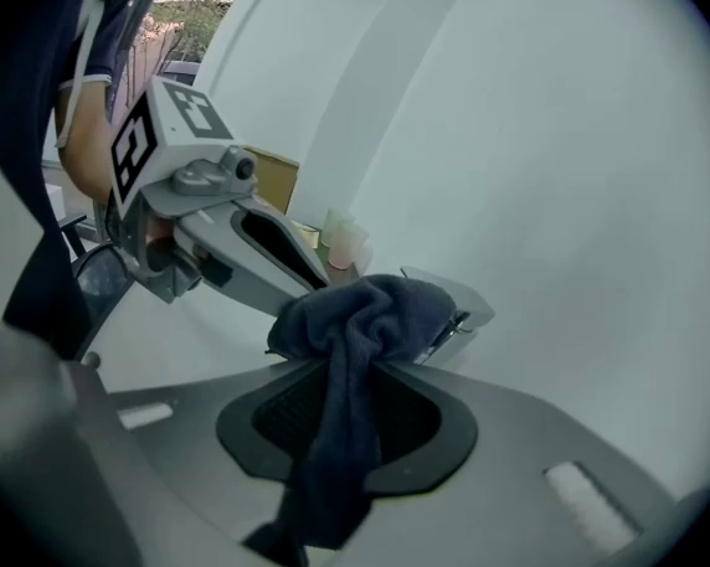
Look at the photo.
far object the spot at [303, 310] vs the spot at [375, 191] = spot at [375, 191]
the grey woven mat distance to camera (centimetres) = not in frame
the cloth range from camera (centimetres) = 10.4
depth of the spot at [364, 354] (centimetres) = 10.2
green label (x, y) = no green label in this image
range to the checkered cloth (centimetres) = no checkered cloth in view
